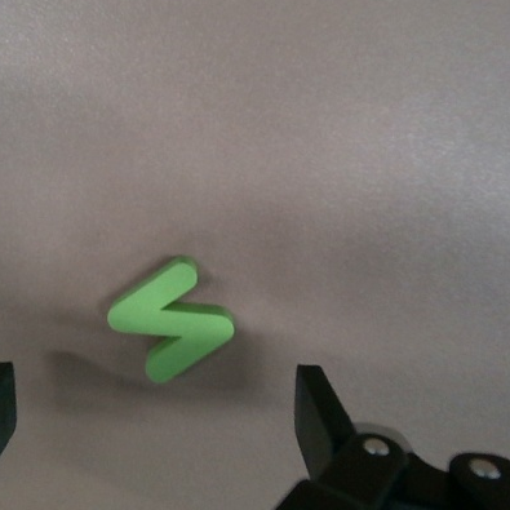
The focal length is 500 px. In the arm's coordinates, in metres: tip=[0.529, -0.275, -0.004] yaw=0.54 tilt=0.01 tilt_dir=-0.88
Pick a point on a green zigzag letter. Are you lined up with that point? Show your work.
Green zigzag letter: pixel (198, 328)
Going straight down, the gripper lands at: (155, 389)
Offset right in the picture ≈ 0.014 m
Offset up in the picture ≈ 0.024 m
Picture right, in the arm's axes = (cos(yaw), sin(yaw)) = (cos(0.54), sin(0.54)) = (0.858, 0.514)
Picture up, in the arm's axes = (-sin(yaw), cos(yaw)) = (-0.514, 0.858)
Move = offset right × picture right + offset up × picture up = 0.014 × (0.858, 0.514) + 0.024 × (-0.514, 0.858) = (0.000, 0.028) m
New position = tip + move = (0.529, -0.275) + (0.000, 0.028) = (0.529, -0.247) m
Distance to move = √(0.000² + 0.028²) = 0.028 m
Lined up (within 0.02 m)? 0.028 ≥ 0.02, so no
